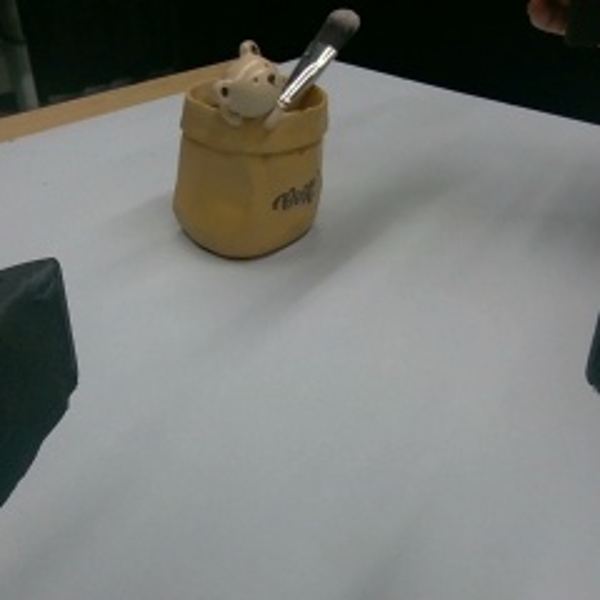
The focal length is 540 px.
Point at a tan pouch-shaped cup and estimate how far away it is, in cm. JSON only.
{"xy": [251, 166], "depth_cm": 26.7}
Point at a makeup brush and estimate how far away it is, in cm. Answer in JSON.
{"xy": [338, 31], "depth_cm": 29.3}
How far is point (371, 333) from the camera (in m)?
0.26
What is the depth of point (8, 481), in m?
0.07
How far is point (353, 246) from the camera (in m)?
0.32
